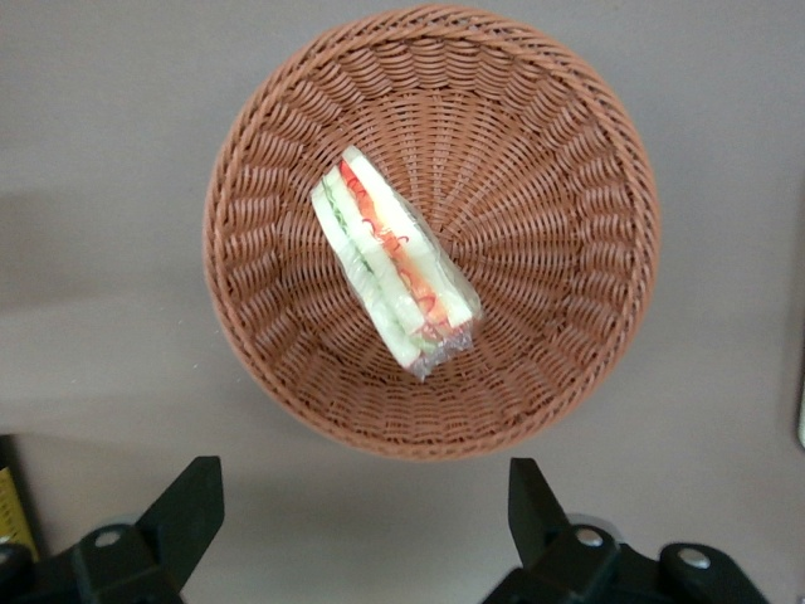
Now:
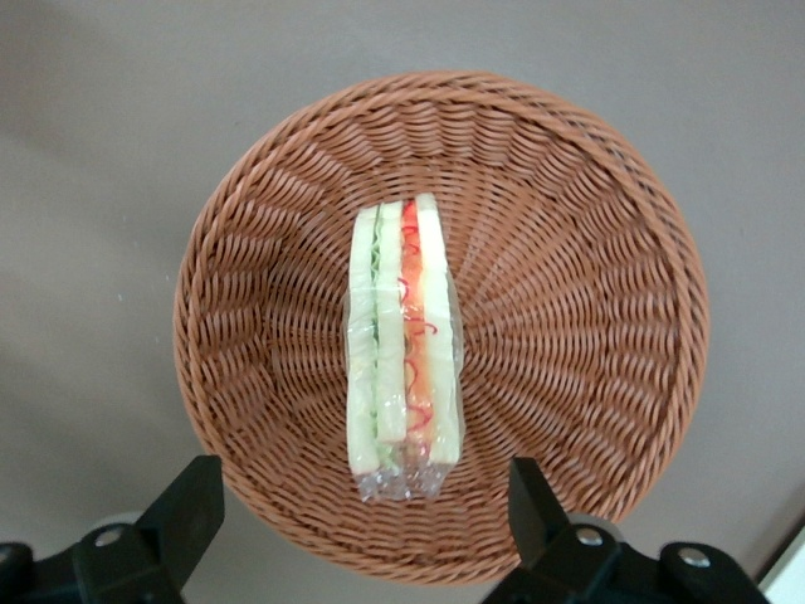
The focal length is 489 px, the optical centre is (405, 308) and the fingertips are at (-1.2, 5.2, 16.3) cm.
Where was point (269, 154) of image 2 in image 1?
[221, 194]
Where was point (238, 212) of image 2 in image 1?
[228, 249]
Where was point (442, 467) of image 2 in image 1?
[463, 326]
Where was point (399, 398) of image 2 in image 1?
[405, 298]
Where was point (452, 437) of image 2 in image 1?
[458, 302]
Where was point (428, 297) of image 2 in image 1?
[389, 219]
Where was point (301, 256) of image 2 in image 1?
[294, 254]
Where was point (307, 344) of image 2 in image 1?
[340, 314]
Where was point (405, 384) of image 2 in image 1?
[407, 287]
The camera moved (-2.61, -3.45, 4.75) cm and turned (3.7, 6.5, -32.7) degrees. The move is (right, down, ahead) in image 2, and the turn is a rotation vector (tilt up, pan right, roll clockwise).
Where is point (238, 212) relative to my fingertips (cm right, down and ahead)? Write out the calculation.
In image 1: (228, 249)
Lens distortion: small
With the camera's turn undone = (228, 249) rotated by (-3.7, -6.5, 32.7) degrees = (222, 173)
Disparity in y = 173 - 212 = -39 px
Pixels from centre = 173 - 308 = -135 px
Depth = (focal length × move down - pixels from centre × move ahead) / disparity = (489 × (-3.45) - (-135) × 4.75) / (-39) = (-1687.05 - (-641.25)) / (-39) = -1045.8 / (-39) = 26.8 cm
Right of the camera = (x - centre x) × depth / focal length = (238 - 405) × 26.8 / 489 = -9.2 cm
Down from the camera = (y - centre y) × depth / focal length = (212 - 308) × 26.8 / 489 = -5.3 cm
Offset = (right, down, depth) - fingertips = (-9.2, -5.3, 26.8) - (-1.2, 5.2, 16.3) = (-8.0, -10.5, 10.5) cm
Would the fingertips close on that exact spot? no
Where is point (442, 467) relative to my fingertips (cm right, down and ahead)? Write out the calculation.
In image 1: (463, 326)
Lens distortion: small
With the camera's turn undone = (463, 326) rotated by (-3.7, -6.5, 32.7) degrees = (383, 369)
Disparity in y = 369 - 467 = -98 px
Pixels from centre = 369 - 308 = 61 px
Depth = (focal length × move down - pixels from centre × move ahead) / disparity = (489 × (-3.45) - 61 × 4.75) / (-98) = (-1687.05 - 289.75) / (-98) = -1976.8 / (-98) = 20.2 cm
Right of the camera = (x - centre x) × depth / focal length = (442 - 405) × 20.2 / 489 = 1.5 cm
Down from the camera = (y - centre y) × depth / focal length = (467 - 308) × 20.2 / 489 = 6.6 cm
Offset = (right, down, depth) - fingertips = (1.5, 6.6, 20.2) - (-1.2, 5.2, 16.3) = (2.7, 1.4, 3.9) cm
Would the fingertips close on that exact spot? no
